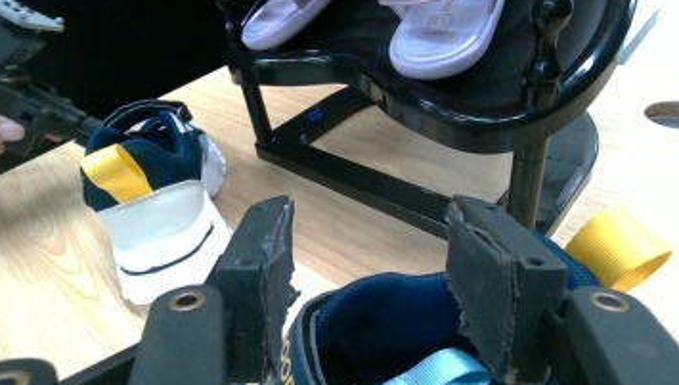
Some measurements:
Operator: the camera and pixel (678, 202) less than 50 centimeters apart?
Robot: Yep
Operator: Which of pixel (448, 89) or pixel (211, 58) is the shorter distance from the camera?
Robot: Pixel (448, 89)
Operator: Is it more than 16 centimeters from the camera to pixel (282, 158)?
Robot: Yep
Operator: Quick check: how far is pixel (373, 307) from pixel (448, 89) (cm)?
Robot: 12.9 centimeters
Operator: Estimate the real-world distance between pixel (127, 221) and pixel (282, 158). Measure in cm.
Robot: 15.7 centimeters
